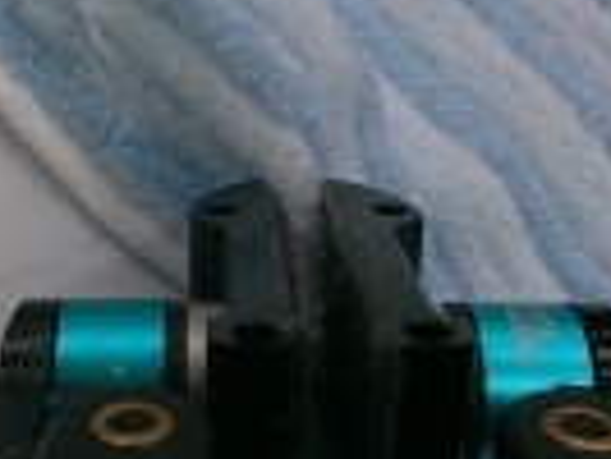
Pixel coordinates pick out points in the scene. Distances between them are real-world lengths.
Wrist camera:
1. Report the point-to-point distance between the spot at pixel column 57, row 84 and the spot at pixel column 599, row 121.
approximately 76 mm
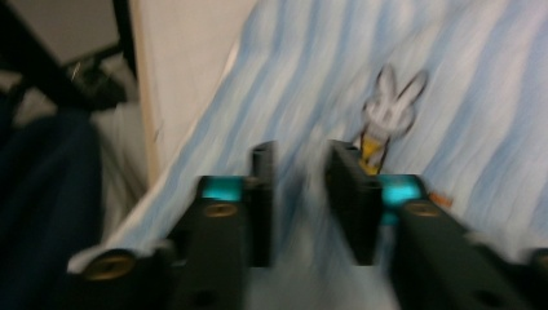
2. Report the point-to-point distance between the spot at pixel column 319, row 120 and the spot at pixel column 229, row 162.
approximately 53 mm
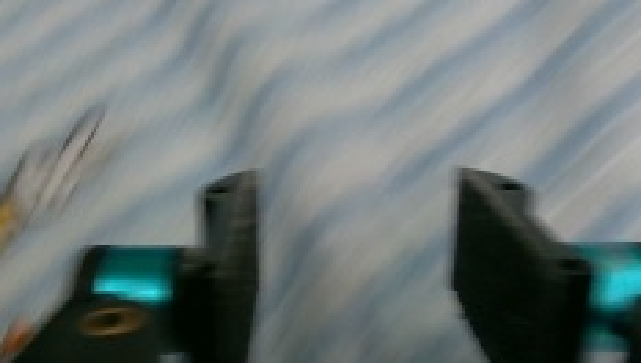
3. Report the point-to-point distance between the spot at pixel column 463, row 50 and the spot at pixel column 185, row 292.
approximately 111 mm
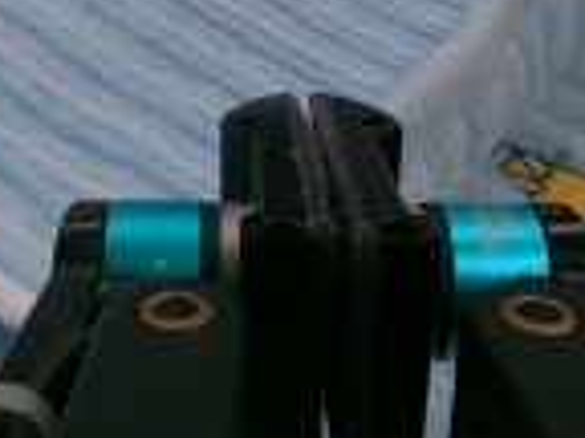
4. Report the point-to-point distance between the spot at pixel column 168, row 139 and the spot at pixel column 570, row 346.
approximately 130 mm
